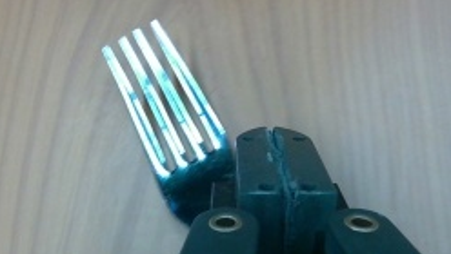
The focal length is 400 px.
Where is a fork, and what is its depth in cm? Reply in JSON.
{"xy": [191, 158], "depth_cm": 11.7}
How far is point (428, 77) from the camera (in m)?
0.111
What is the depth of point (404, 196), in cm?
10.4
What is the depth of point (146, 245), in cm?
11.6
